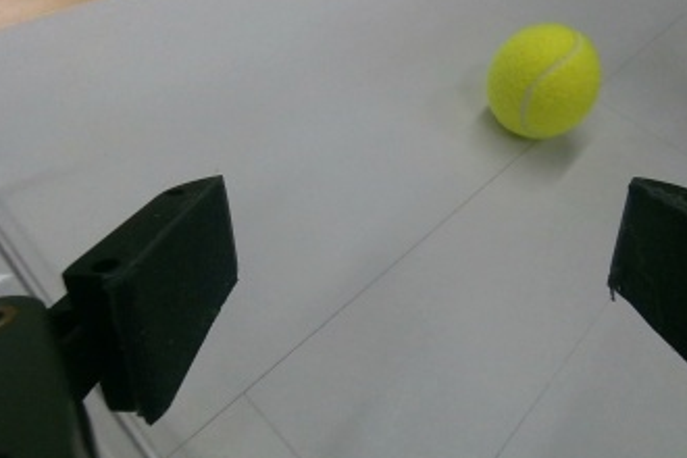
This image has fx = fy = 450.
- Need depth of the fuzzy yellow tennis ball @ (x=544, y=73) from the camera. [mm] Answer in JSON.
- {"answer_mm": 248}
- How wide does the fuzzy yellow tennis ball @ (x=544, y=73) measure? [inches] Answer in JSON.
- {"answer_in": 2.4}
